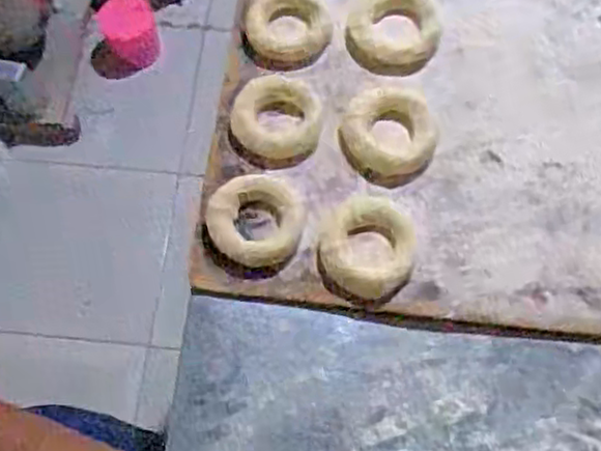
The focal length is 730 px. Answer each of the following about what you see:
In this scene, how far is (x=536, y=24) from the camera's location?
66.1 centimetres

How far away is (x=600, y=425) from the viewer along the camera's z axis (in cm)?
53.0

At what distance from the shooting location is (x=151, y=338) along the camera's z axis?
0.554 meters

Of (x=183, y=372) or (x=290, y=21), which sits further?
(x=290, y=21)

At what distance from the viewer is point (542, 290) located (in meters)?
0.568

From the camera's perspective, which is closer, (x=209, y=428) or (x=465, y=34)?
(x=209, y=428)

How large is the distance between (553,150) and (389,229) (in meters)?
0.156

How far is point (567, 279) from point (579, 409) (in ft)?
0.329

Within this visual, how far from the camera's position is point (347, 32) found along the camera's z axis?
658mm

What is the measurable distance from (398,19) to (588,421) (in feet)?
1.220

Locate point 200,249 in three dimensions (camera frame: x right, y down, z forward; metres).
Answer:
(-0.079, 0.019, 0.573)

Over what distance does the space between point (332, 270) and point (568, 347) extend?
0.190m

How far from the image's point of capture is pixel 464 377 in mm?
549

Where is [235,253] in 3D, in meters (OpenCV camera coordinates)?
(-0.051, 0.022, 0.575)

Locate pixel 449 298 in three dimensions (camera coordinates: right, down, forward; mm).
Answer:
(116, 57, 565)

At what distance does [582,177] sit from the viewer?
603 millimetres

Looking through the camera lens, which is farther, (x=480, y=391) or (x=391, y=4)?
(x=391, y=4)

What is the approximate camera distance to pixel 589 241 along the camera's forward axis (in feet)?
1.911

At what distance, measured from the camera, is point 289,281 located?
1.883ft

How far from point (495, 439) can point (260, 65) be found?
36.8 cm

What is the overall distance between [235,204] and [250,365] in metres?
0.129
